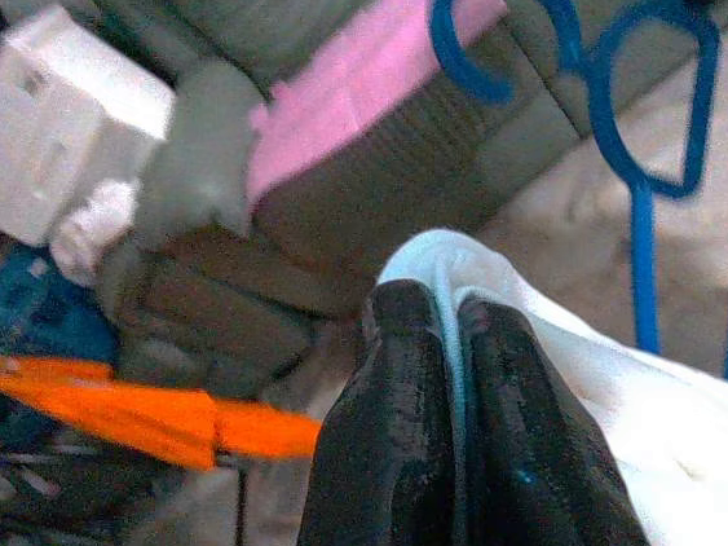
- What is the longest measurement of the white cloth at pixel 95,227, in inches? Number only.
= 8.9
